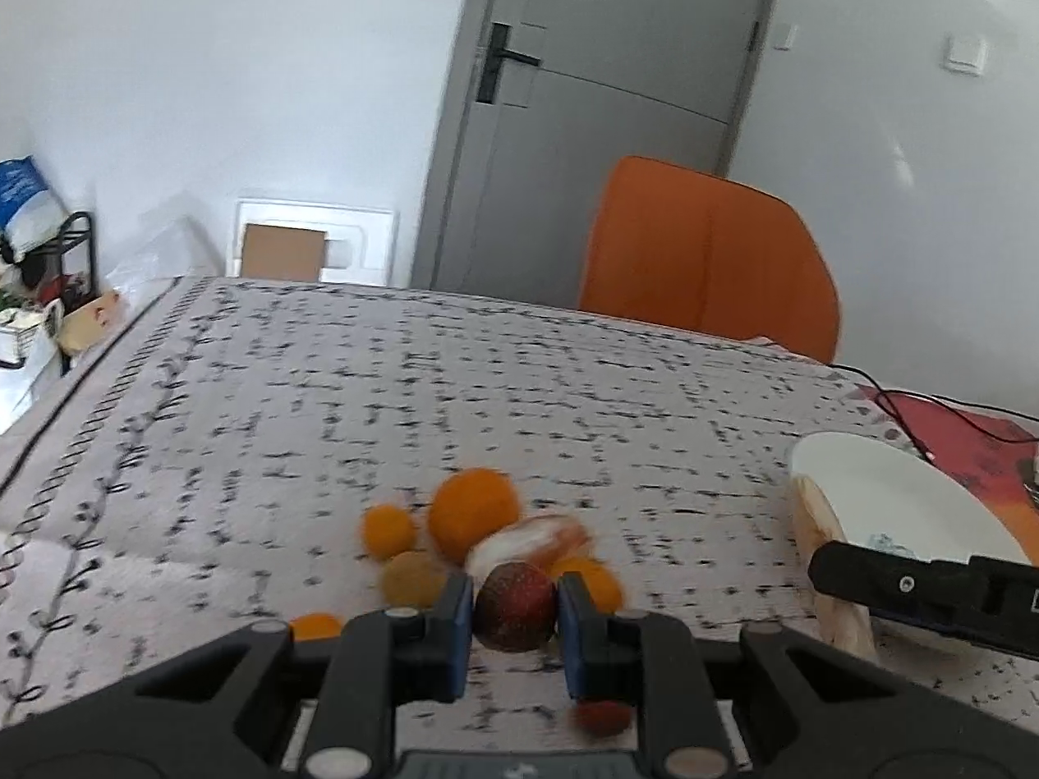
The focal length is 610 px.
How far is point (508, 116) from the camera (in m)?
1.514
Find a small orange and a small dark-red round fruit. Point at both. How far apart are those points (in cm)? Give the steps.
Small orange: pixel (385, 524), depth: about 25.7 cm
Small dark-red round fruit: pixel (517, 595), depth: about 13.7 cm
Gap across the image: about 5.7 cm
Depth gap = 25.7 - 13.7 = 12.0 cm
Total distance = sqrt(gap across the image^2 + depth gap^2) = sqrt(5.7^2 + 12.0^2) = 13.3 cm
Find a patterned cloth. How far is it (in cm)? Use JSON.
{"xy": [189, 488], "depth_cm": 26.0}
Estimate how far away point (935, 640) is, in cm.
24.7
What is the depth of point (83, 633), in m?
0.180
